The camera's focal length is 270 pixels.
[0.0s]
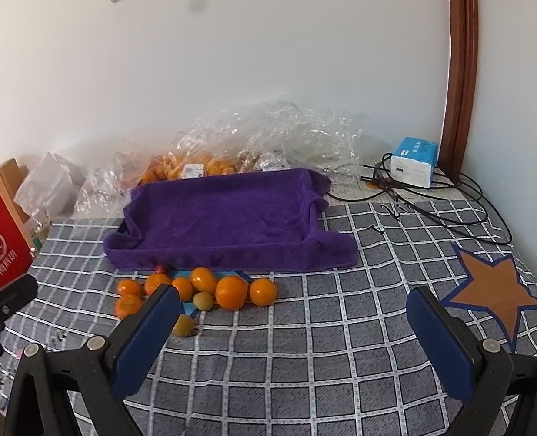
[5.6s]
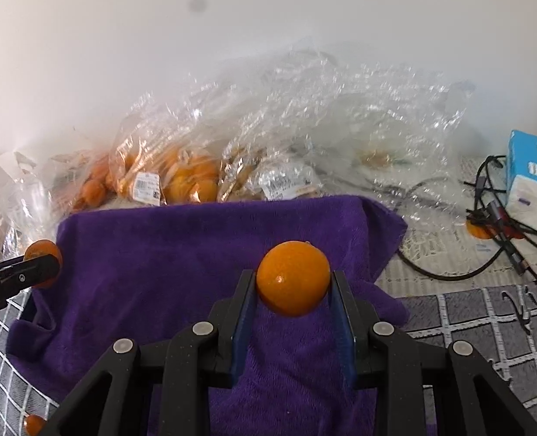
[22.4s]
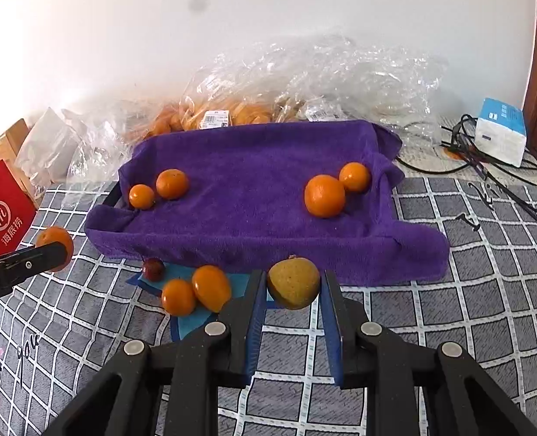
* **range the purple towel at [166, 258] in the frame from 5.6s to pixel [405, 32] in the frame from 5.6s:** 0.364 m.
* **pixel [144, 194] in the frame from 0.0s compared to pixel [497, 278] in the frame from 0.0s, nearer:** Pixel [497, 278] in the frame from 0.0s.
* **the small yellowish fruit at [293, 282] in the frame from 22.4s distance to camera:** 0.108 m.
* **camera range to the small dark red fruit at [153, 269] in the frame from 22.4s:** 0.239 m.
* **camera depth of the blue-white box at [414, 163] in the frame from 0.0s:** 0.466 m.
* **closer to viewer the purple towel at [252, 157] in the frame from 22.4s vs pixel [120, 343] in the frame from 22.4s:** Pixel [120, 343] in the frame from 22.4s.
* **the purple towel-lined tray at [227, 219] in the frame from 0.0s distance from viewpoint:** 0.453 m.
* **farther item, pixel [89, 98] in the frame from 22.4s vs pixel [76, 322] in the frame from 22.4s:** Pixel [89, 98] in the frame from 22.4s.
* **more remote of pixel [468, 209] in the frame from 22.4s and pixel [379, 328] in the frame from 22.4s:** Pixel [468, 209] in the frame from 22.4s.
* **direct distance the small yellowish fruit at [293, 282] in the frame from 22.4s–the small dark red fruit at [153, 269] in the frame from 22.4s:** 0.180 m.
